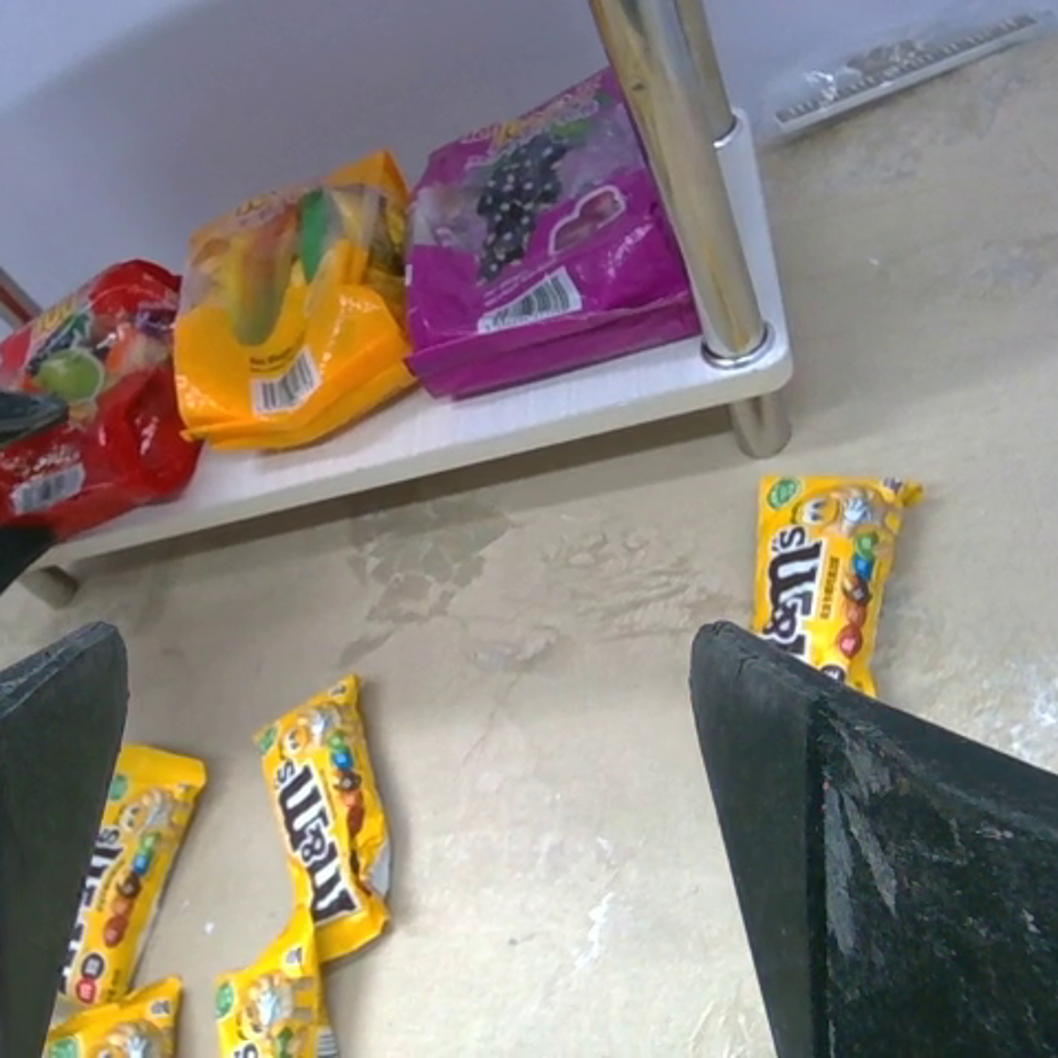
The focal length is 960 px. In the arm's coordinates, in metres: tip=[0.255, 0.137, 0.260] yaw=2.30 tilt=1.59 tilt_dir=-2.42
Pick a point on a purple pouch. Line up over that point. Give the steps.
Purple pouch: pixel (547, 274)
Spot straight below the gripper: (748, 1021)
Offset right in the picture: about -0.001 m
Offset up in the picture: about 0.278 m
Picture right, in the arm's axes = (cos(yaw), sin(yaw)) = (cos(2.30), sin(2.30)) = (-0.666, 0.746)
Picture up, in the arm's axes = (-sin(yaw), cos(yaw)) = (-0.746, -0.666)
Move = offset right * picture right + offset up * picture up = -0.001 * (-0.666, 0.746) + 0.278 * (-0.746, -0.666) = (-0.207, -0.186) m
New position = tip + move = (0.255, 0.137) + (-0.207, -0.186) = (0.048, -0.049) m
Length of the move = sqrt((-0.207)^2 + (-0.186)^2) = 0.278 m
Already lined up (within 0.02 m)? 0.278 >= 0.02, so no
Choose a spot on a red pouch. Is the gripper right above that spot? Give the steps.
Red pouch: pixel (106, 463)
Spot straight below the gripper: (748, 1021)
Offset right in the picture: about -0.260 m
Offset up in the picture: about 0.285 m
Picture right, in the arm's axes = (cos(yaw), sin(yaw)) = (cos(2.30), sin(2.30)) = (-0.666, 0.746)
Picture up, in the arm's axes = (-sin(yaw), cos(yaw)) = (-0.746, -0.666)
Move = offset right * picture right + offset up * picture up = -0.260 * (-0.666, 0.746) + 0.285 * (-0.746, -0.666) = (-0.039, -0.384) m
New position = tip + move = (0.255, 0.137) + (-0.039, -0.384) = (0.216, -0.247) m
Length of the move = sqrt((-0.039)^2 + (-0.384)^2) = 0.386 m
Lined up (within 0.02 m)? 0.386 >= 0.02, so no
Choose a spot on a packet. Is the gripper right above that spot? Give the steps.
Packet: pixel (825, 516)
Spot straight below the gripper: (748, 1021)
Offset right in the picture: about 0.075 m
Offset up in the picture: about 0.171 m
Picture right, in the arm's axes = (cos(yaw), sin(yaw)) = (cos(2.30), sin(2.30)) = (-0.666, 0.746)
Picture up, in the arm's axes = (-sin(yaw), cos(yaw)) = (-0.746, -0.666)
Move = offset right * picture right + offset up * picture up = 0.075 * (-0.666, 0.746) + 0.171 * (-0.746, -0.666) = (-0.178, -0.058) m
New position = tip + move = (0.255, 0.137) + (-0.178, -0.058) = (0.077, 0.079) m
Length of the move = sqrt((-0.178)^2 + (-0.058)^2) = 0.187 m
Lined up (within 0.02 m)? 0.187 >= 0.02, so no
